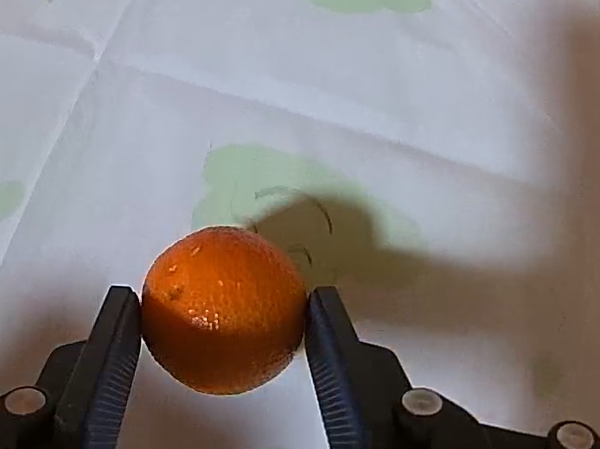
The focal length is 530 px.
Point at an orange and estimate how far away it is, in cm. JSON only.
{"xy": [220, 298], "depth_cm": 10.6}
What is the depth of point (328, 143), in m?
0.16
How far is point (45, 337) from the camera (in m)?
0.15
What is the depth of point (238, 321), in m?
0.10
